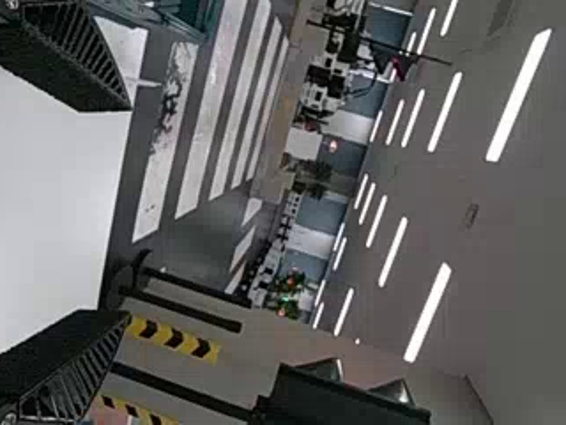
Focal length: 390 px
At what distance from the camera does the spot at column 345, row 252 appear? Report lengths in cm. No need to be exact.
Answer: The spot at column 345, row 252 sits about 1177 centimeters away.
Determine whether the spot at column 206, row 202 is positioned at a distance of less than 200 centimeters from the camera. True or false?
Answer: False
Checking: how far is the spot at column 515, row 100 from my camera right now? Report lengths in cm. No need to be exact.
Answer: 379 centimeters.
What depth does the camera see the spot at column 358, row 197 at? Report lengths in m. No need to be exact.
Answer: Roughly 13.07 meters from the viewpoint.
